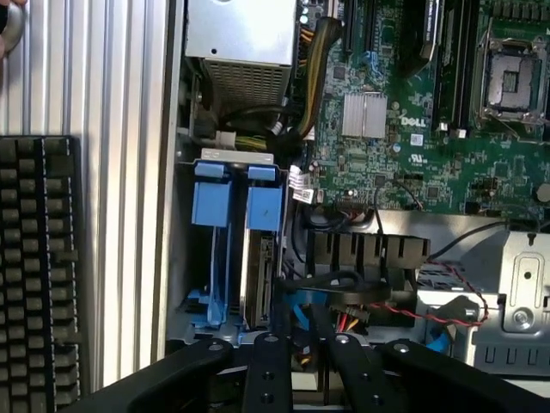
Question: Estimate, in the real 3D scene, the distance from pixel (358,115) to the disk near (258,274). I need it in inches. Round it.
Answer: 8

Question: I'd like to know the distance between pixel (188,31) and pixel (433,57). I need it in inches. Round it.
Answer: 11

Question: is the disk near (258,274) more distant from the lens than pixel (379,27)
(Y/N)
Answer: N

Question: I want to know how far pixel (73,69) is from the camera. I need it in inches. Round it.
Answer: 14

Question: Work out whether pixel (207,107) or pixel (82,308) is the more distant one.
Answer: pixel (82,308)

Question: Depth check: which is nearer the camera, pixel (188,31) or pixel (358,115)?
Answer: pixel (188,31)

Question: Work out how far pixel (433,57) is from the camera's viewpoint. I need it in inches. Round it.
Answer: 14

